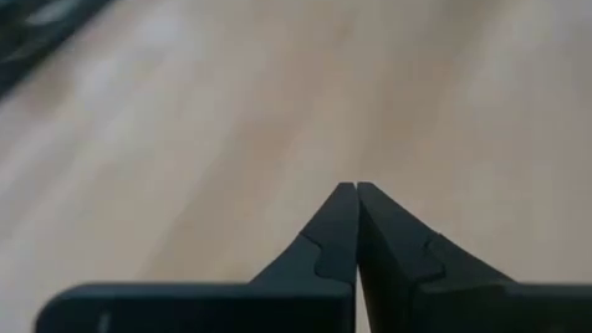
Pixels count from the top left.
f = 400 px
Query: What distance separates the surface at x=526, y=141 from the surface at x=490, y=86?
1: 10cm
2: 6cm
Result: 2
Query: Pick the nearer of the surface at x=576, y=109 and the surface at x=495, y=20.
1: the surface at x=576, y=109
2: the surface at x=495, y=20
Result: 1
Query: What's the camera's distance to the surface at x=352, y=208?
1: 16cm
2: 9cm
3: 51cm
4: 29cm
Result: 2
Query: I want to know how far the surface at x=452, y=196 is from the camera.
1: 27cm
2: 14cm
3: 7cm
Result: 1
Query: What's the camera's distance to the surface at x=490, y=86?
1: 107cm
2: 59cm
3: 32cm
4: 18cm
Result: 3
Query: depth of the surface at x=526, y=141
1: 15cm
2: 8cm
3: 29cm
Result: 3
Query: Depth estimate for the surface at x=274, y=106, please.
1: 52cm
2: 32cm
Result: 2
